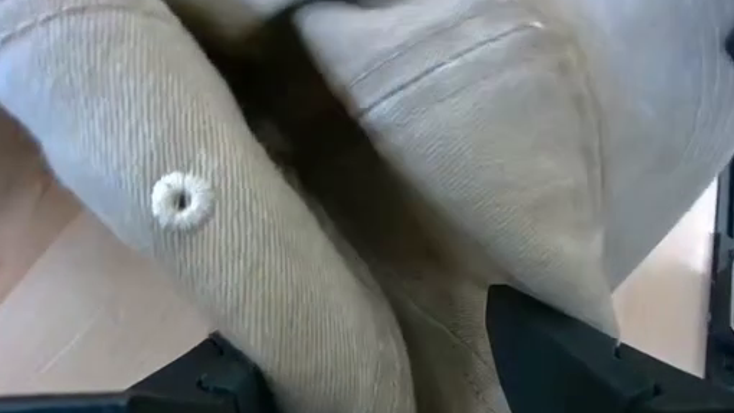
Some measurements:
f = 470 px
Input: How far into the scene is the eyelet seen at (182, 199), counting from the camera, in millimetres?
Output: Somewhere near 68 mm.
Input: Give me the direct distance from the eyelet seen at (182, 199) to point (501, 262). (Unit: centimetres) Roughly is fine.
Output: Just about 6 cm.
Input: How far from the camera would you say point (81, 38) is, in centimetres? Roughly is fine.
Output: Estimated at 6 cm.
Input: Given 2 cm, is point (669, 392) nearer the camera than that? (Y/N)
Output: N
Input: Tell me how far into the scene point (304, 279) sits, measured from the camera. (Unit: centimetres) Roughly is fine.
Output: Around 7 cm.
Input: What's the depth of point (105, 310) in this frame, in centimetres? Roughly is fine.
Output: It's 12 cm away.
